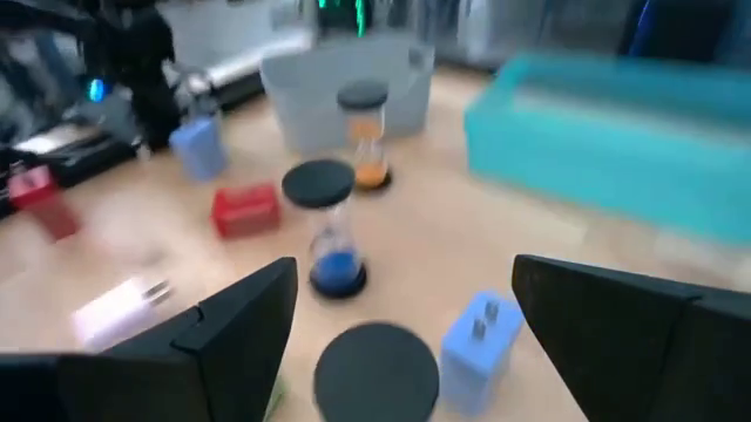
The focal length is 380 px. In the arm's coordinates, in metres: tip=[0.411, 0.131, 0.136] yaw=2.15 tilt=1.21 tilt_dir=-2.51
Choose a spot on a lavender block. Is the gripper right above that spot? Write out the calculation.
Lavender block: pixel (481, 334)
Going straight down, the gripper lands at: (417, 359)
Gap right in the picture: about 0.034 m
Gap up in the picture: about 0.037 m
Picture right, in the arm's axes = (cos(yaw), sin(yaw)) = (cos(2.15), sin(2.15)) = (-0.547, 0.837)
Picture up, in the arm's axes = (-sin(yaw), cos(yaw)) = (-0.837, -0.547)
Move = gap right * picture right + gap up * picture up = 0.034 * (-0.547, 0.837) + 0.037 * (-0.837, -0.547) = (-0.050, 0.008) m
Target = tip + move = (0.411, 0.131) + (-0.050, 0.008) = (0.361, 0.139) m
Length of the move = sqrt((-0.050)^2 + 0.008^2) = 0.051 m
Lined up (within 0.02 m)? 0.051 >= 0.02, so no
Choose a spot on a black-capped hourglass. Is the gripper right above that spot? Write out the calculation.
Black-capped hourglass: pixel (376, 369)
Going straight down, the gripper lands at: (417, 359)
Gap right in the picture: about -0.016 m
Gap up in the picture: about -0.003 m
Picture right, in the arm's axes = (cos(yaw), sin(yaw)) = (cos(2.15), sin(2.15)) = (-0.547, 0.837)
Picture up, in the arm's axes = (-sin(yaw), cos(yaw)) = (-0.837, -0.547)
Move = gap right * picture right + gap up * picture up = -0.016 * (-0.547, 0.837) + (-0.003) * (-0.837, -0.547) = (0.011, -0.012) m
Target = tip + move = (0.411, 0.131) + (0.011, -0.012) = (0.422, 0.119) m
Length of the move = sqrt(0.011^2 + (-0.012)^2) = 0.016 m
Lined up (within 0.02 m)? 0.016 < 0.02, so yes
